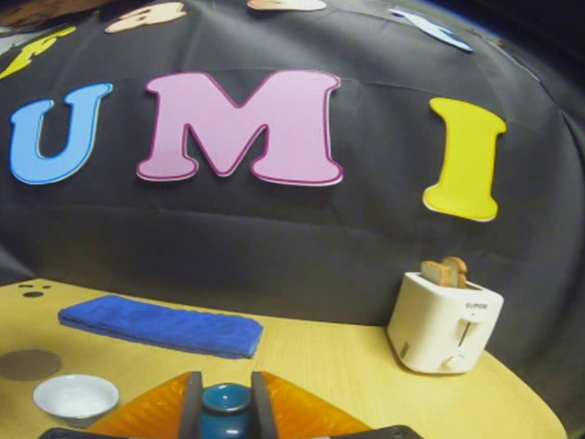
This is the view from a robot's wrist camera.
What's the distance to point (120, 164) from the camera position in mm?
472
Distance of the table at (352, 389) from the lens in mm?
277
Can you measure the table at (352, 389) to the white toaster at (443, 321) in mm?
162
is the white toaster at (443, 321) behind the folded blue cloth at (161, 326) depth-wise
no
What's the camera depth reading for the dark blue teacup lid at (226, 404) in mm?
94
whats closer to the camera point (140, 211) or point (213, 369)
point (213, 369)
